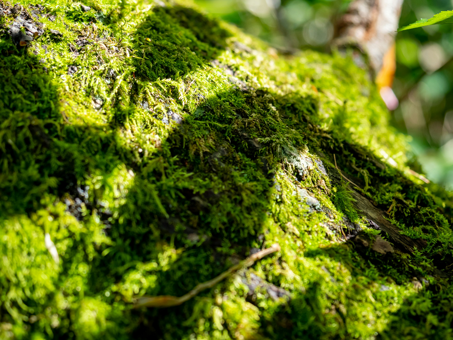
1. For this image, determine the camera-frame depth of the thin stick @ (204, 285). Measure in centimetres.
17
